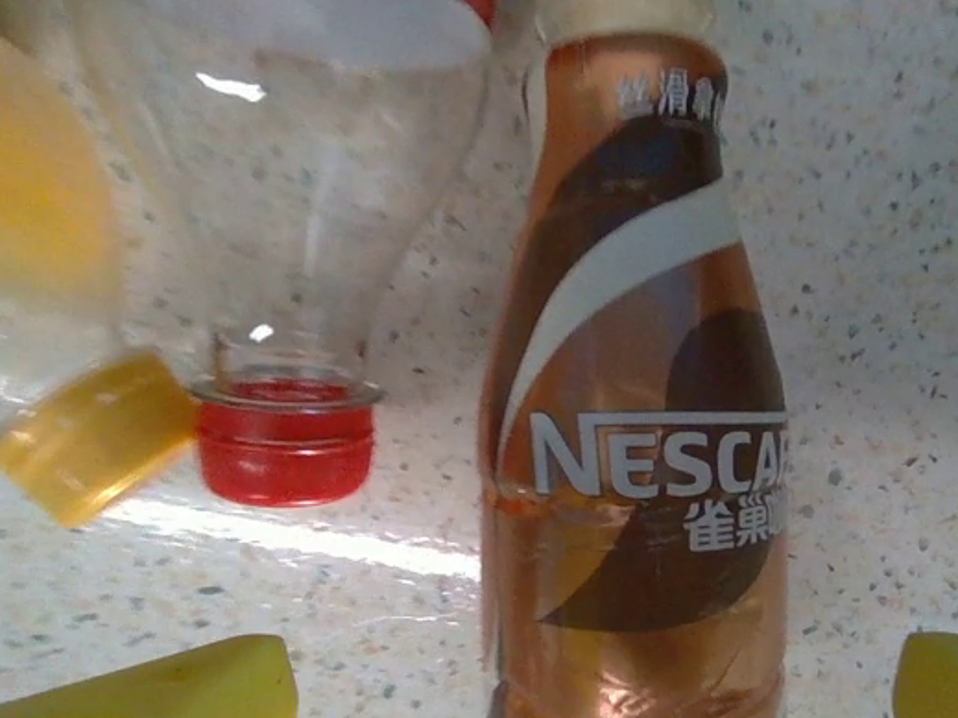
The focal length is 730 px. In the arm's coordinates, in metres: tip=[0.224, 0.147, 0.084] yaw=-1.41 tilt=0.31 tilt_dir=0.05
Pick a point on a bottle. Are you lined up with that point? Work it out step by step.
Bottle: at (635, 440)
Going straight down, the gripper lands at: (589, 623)
Gap right in the picture ≈ 0.007 m
Gap up in the picture ≈ 0.027 m
Picture right, in the arm's axes = (cos(yaw), sin(yaw)) = (cos(-1.41), sin(-1.41)) = (0.160, -0.987)
Picture up, in the arm's axes = (-sin(yaw), cos(yaw)) = (0.987, 0.160)
Move = gap right · picture right + gap up · picture up = 0.007 · (0.160, -0.987) + 0.027 · (0.987, 0.160) = (0.028, -0.003) m
Goal = tip + move = (0.224, 0.147) + (0.028, -0.003) = (0.252, 0.144) m
Distance to move = √(0.028² + (-0.003)²) = 0.028 m
Lined up (within 0.02 m)? 0.028 ≥ 0.02, so no
